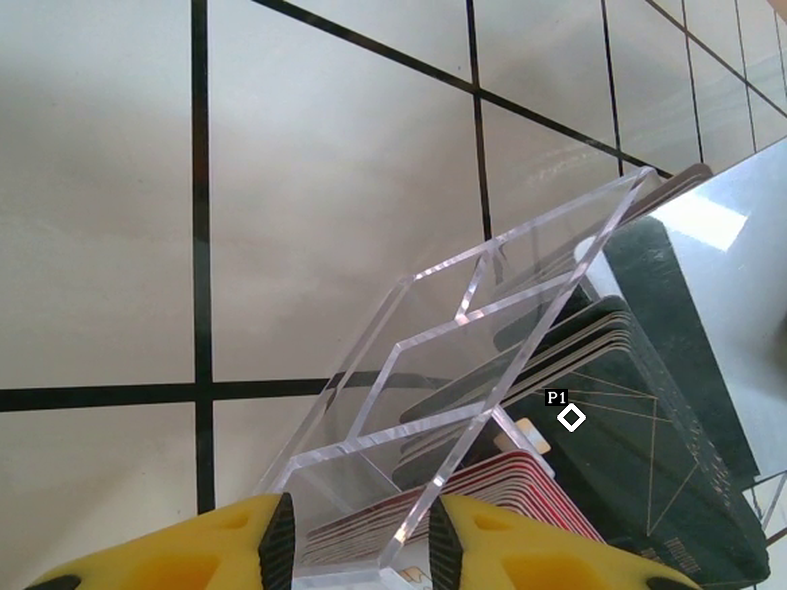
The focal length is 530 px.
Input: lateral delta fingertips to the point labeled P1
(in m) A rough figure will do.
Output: Right 0.04 m
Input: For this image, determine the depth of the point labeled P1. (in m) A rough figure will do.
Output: Approx. 0.10 m
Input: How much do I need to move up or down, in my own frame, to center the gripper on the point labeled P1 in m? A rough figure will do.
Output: Up 0.01 m
